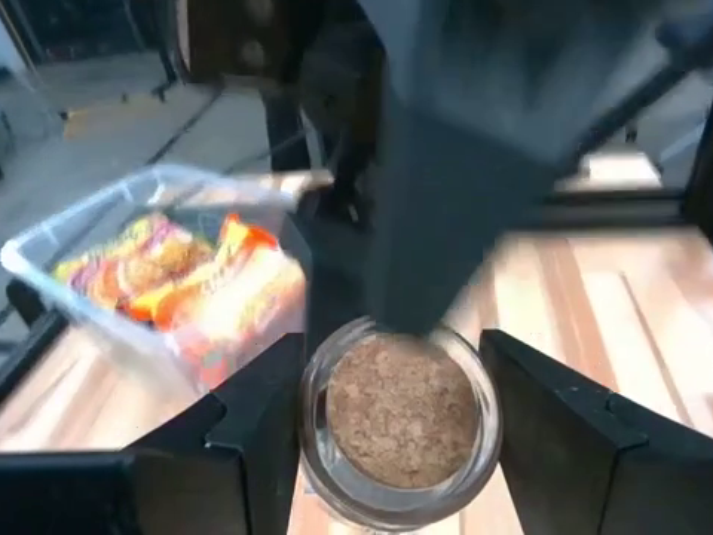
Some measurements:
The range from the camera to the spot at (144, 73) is 4.818 m.
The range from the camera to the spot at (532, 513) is 0.080 m.
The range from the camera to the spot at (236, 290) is 0.377 m.
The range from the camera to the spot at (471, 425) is 0.088 m.
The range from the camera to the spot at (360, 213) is 0.180 m.
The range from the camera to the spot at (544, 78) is 0.081 m.
